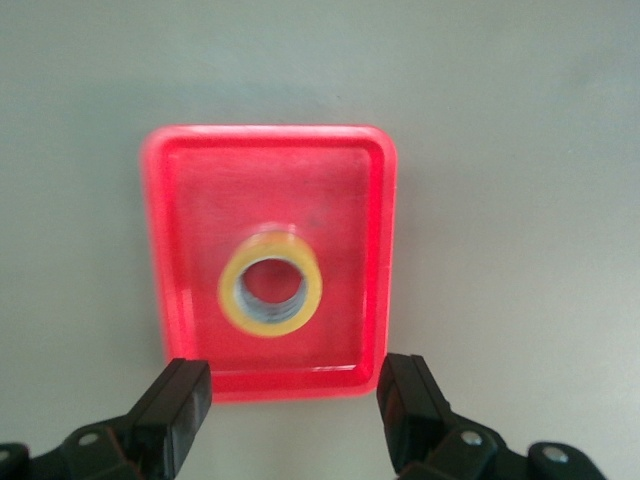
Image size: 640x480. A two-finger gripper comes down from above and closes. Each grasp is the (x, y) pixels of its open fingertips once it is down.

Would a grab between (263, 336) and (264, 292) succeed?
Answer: Yes

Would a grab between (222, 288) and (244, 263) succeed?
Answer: No

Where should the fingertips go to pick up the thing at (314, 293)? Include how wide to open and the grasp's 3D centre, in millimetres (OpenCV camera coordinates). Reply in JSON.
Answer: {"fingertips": [[215, 274], [250, 278]], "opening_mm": 41, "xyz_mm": [-104, 40, 451]}

